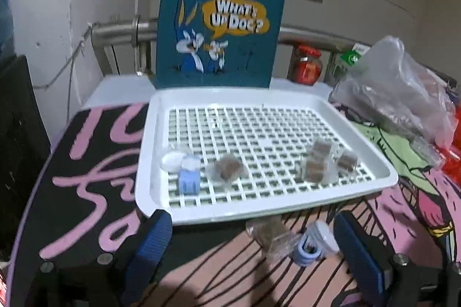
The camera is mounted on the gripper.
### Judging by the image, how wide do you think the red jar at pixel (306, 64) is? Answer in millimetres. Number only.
87

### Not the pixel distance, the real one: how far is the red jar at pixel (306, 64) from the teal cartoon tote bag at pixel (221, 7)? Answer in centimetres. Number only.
26.4

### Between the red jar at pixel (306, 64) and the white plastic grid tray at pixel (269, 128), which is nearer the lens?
white plastic grid tray

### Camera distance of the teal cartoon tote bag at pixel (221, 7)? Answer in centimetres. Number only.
39.8

